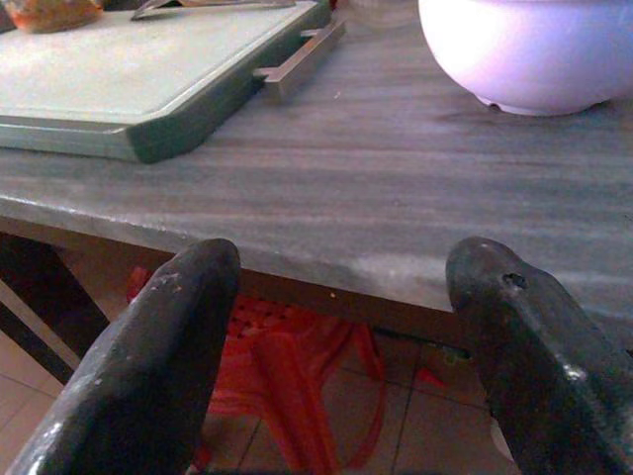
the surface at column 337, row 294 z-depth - 16.3 cm.
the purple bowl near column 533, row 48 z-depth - 16.5 cm.
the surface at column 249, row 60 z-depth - 28.0 cm.
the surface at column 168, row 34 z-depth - 37.1 cm.
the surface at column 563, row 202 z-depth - 15.9 cm.
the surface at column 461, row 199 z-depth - 16.9 cm.
